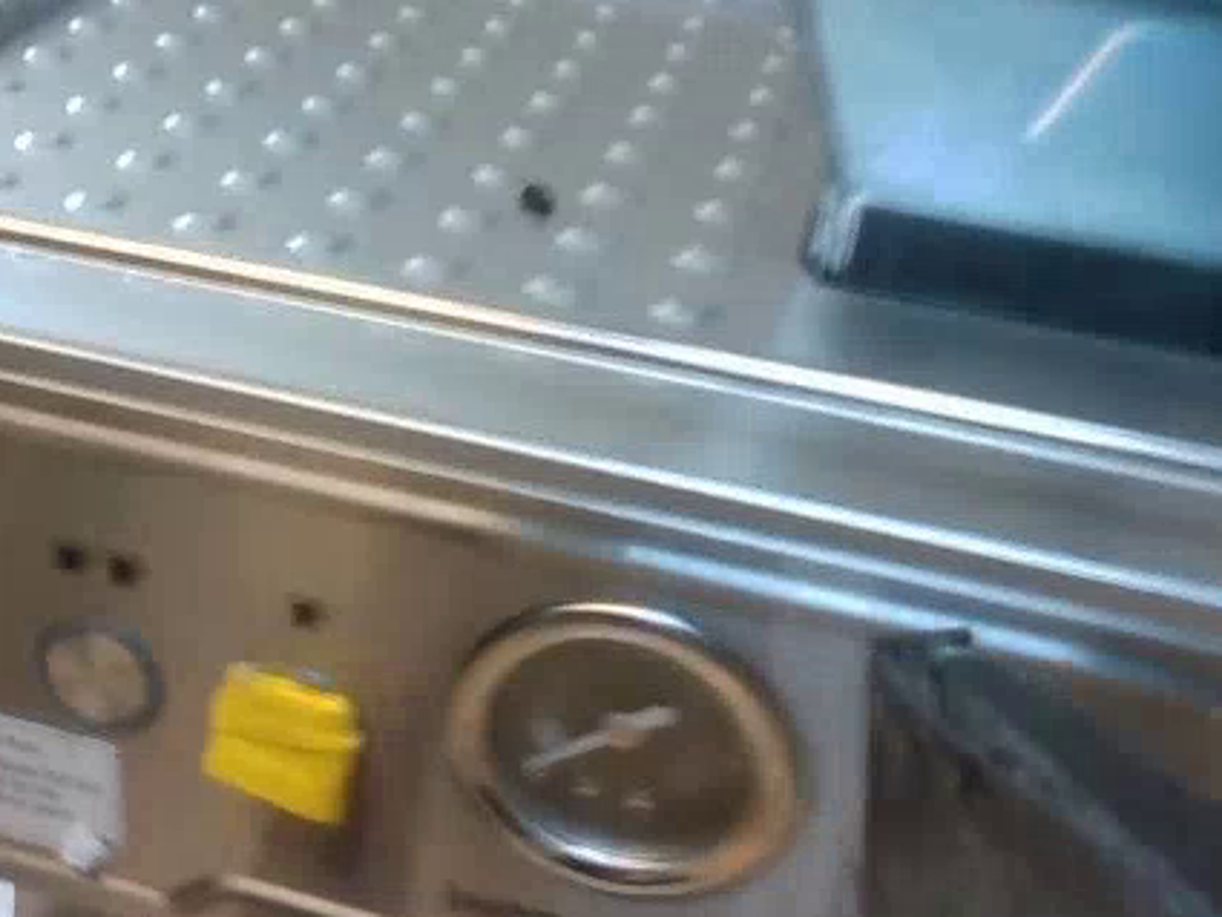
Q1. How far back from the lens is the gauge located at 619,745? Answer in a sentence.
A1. In this image, the depth of the gauge located at 619,745 is roughly 22.5 cm.

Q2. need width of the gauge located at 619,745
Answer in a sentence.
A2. The gauge located at 619,745 has a width of 4.6 cm.

